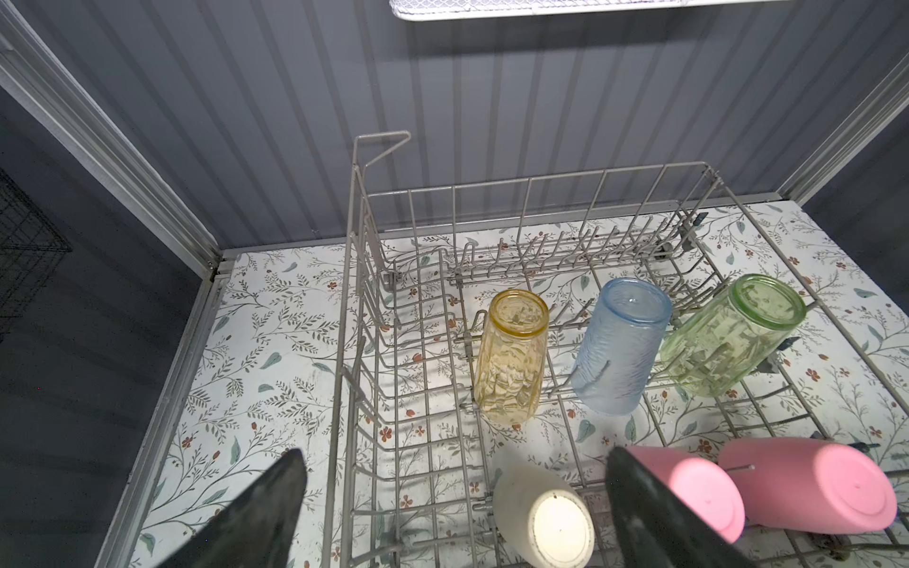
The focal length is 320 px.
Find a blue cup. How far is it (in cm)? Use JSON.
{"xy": [626, 330], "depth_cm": 31.2}
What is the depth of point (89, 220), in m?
0.427
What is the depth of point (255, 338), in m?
0.502
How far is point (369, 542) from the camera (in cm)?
35.7
